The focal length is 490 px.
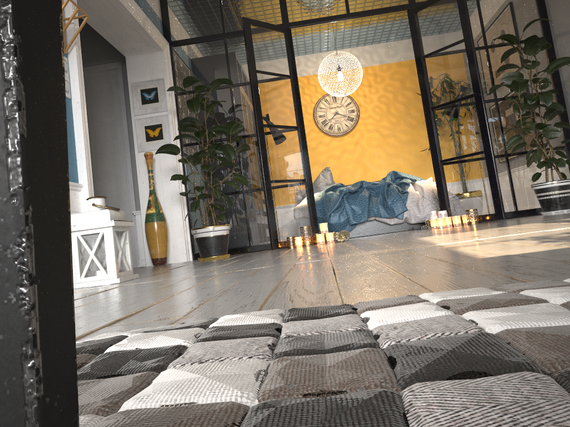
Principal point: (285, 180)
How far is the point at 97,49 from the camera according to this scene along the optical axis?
554 cm

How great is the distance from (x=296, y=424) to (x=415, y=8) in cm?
541

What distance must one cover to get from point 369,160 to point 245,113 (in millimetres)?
3081

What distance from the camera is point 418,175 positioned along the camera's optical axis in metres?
7.67

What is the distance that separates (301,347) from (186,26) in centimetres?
537

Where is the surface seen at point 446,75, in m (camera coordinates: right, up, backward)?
(1.62, 1.04, -4.92)

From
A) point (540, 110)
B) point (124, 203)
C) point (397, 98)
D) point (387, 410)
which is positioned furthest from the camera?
point (397, 98)

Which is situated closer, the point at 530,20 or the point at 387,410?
the point at 387,410

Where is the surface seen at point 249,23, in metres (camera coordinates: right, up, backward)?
(-0.35, 1.56, -4.91)

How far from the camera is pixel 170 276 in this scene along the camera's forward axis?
2527 millimetres

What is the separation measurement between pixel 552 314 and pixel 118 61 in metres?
5.69

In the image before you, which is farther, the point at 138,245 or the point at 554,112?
the point at 138,245

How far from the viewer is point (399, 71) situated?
7.86m

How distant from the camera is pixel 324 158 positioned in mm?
7808

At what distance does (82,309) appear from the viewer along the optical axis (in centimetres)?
142

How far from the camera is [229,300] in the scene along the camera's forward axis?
3.72 feet

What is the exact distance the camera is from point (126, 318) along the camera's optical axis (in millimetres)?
1072

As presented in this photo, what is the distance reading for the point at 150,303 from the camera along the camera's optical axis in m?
1.30

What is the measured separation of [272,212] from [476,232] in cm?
220

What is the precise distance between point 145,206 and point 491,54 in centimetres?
392

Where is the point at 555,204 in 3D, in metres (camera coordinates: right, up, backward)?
(2.43, -0.22, -4.43)

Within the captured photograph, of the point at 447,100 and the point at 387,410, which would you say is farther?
the point at 447,100

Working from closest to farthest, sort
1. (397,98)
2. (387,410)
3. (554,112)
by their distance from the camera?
(387,410)
(554,112)
(397,98)
